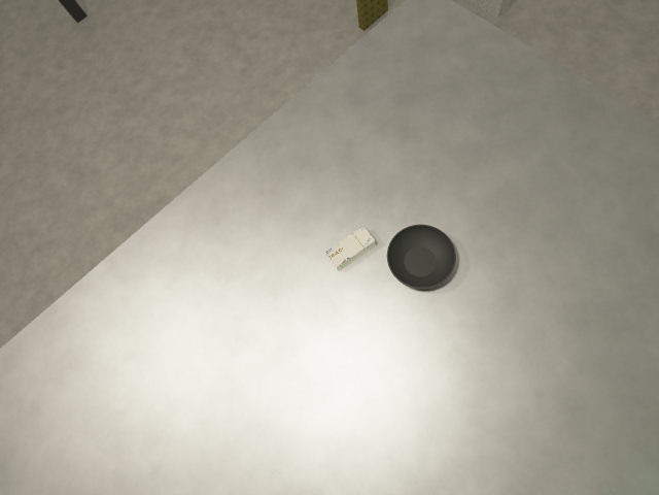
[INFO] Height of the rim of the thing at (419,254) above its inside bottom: 2.6 centimeters
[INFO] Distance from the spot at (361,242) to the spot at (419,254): 8.3 centimeters
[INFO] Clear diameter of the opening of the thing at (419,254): 8.8 centimeters
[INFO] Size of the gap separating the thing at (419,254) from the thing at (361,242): 2.1 centimeters
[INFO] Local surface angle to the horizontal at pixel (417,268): 0 degrees
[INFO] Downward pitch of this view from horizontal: 68 degrees
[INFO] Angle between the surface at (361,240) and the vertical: 89 degrees
